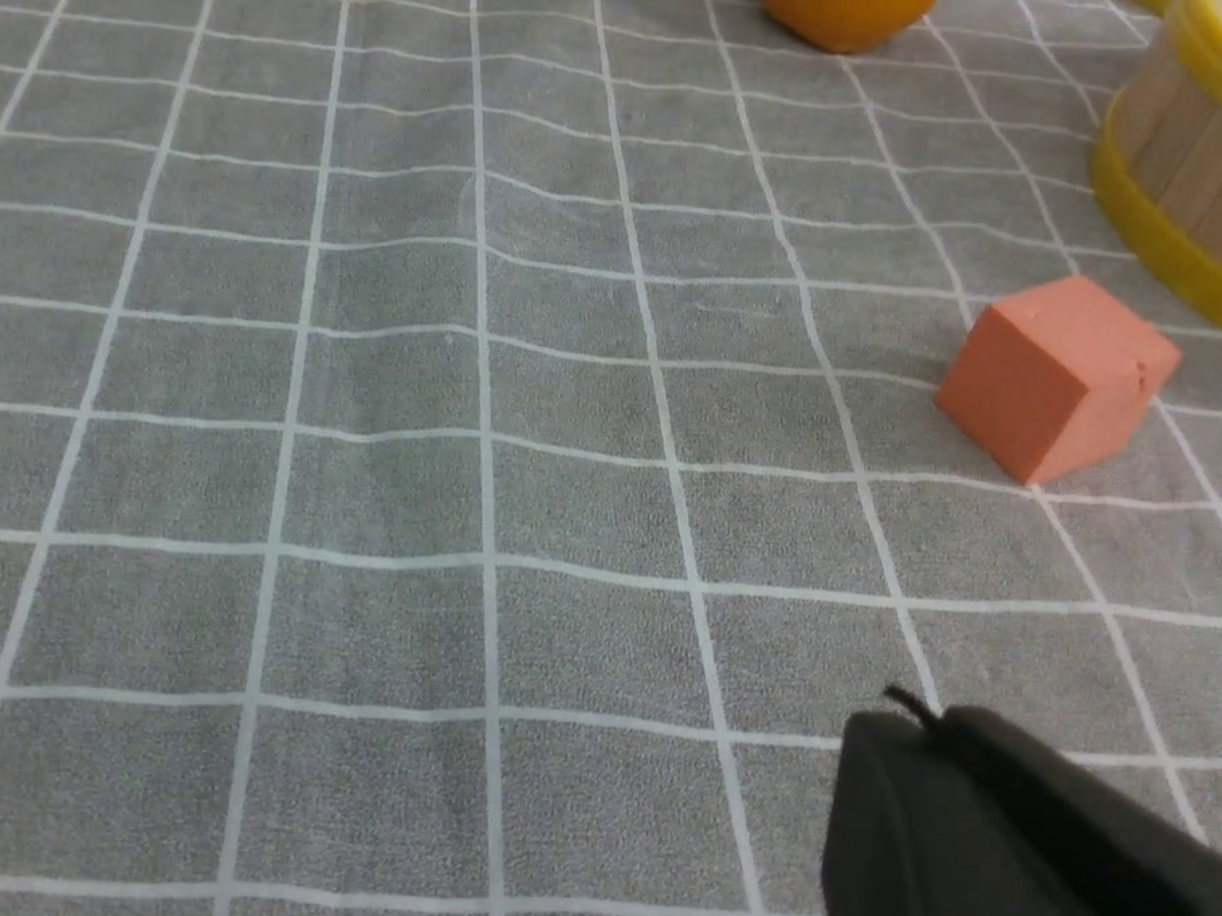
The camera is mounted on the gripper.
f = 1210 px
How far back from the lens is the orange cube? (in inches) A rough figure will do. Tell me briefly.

The camera sees the orange cube at a depth of 12 inches.

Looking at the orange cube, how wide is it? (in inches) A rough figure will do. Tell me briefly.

The physical width of the orange cube comes out to 2 inches.

